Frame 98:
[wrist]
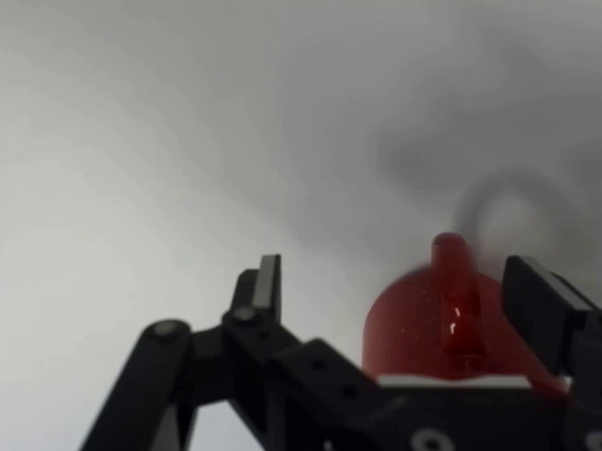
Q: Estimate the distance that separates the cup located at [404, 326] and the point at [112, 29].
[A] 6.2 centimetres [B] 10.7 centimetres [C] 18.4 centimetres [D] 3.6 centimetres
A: [C]
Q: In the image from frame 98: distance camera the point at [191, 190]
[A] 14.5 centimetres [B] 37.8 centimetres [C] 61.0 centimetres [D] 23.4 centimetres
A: [D]
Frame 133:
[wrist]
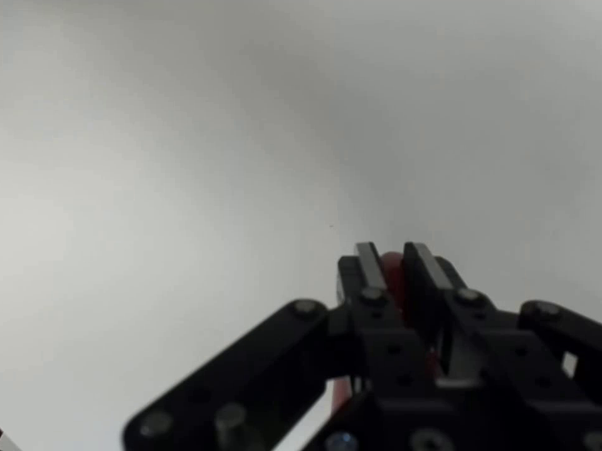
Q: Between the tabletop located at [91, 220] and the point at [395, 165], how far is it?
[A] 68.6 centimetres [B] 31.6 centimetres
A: [B]
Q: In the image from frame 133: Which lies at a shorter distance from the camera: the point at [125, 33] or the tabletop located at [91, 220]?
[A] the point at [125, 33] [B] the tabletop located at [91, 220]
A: [A]
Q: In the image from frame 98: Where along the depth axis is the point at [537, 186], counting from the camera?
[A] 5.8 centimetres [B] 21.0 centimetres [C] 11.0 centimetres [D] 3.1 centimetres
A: [B]
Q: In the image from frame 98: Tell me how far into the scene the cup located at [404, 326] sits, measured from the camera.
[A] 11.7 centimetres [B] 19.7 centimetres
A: [B]
